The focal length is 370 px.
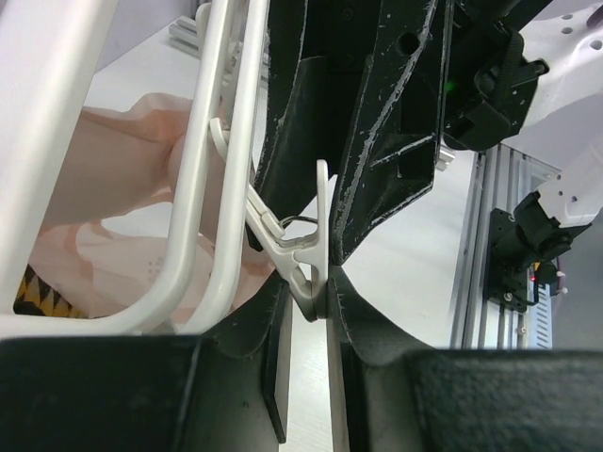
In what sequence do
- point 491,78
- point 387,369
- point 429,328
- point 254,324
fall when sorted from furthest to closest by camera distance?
point 429,328 > point 491,78 > point 254,324 > point 387,369

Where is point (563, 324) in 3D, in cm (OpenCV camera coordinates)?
(43.3, 15.9, 61.4)

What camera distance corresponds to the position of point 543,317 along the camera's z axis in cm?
60.0

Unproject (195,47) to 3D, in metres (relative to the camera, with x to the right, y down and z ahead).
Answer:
(-0.224, -0.375, 0.765)

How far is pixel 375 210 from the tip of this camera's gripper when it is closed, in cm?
4.3

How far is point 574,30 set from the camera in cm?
27.1

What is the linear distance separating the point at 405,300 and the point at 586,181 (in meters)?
0.281

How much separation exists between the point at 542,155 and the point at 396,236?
47.5cm

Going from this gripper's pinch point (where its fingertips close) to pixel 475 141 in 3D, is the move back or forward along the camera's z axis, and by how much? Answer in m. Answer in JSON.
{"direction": "forward", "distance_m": 0.134}

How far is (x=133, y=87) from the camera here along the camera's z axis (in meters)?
0.679

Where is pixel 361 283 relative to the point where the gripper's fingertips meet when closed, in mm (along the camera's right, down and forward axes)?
(84, 63, 406)

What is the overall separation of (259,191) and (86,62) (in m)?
0.075

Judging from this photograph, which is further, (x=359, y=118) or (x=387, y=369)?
(x=359, y=118)

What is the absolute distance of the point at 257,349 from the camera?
6.7 cm

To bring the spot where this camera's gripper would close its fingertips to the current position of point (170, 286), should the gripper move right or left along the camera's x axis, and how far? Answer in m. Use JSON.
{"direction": "left", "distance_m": 0.040}

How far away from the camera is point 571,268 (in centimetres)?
69.0

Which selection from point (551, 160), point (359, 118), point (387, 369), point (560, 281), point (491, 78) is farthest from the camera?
point (551, 160)

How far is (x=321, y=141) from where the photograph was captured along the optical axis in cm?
18.2

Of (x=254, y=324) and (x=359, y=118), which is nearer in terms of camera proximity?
(x=254, y=324)

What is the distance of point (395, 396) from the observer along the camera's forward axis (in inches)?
1.57

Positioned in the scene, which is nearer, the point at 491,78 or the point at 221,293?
the point at 221,293

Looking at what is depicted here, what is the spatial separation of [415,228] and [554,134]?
42.8 cm

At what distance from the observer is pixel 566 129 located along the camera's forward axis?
0.778 meters

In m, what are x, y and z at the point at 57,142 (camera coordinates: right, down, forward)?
(-0.080, -0.028, 0.120)

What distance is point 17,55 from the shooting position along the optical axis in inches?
4.74

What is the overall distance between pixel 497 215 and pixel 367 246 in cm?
27.8

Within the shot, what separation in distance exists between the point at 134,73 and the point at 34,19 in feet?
2.173
